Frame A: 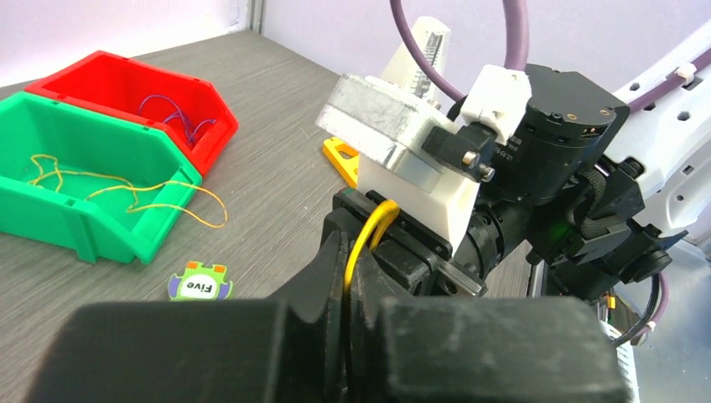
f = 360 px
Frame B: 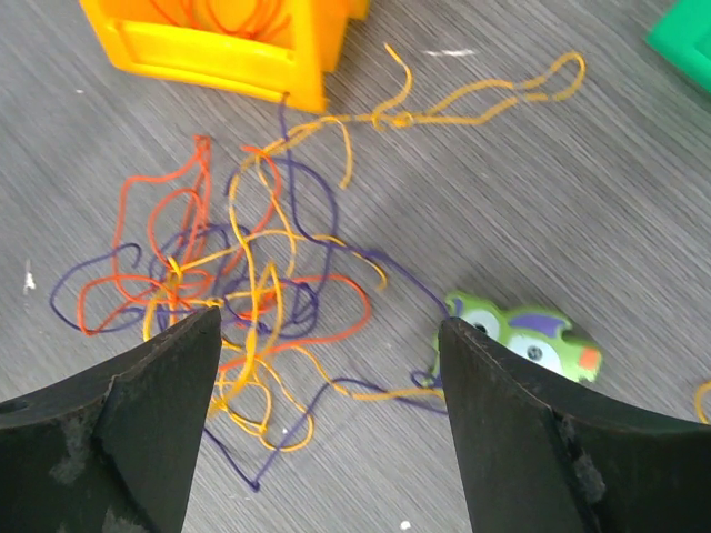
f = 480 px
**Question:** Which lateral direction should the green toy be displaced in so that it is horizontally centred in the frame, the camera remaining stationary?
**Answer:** Left

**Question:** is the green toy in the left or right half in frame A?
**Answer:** Left

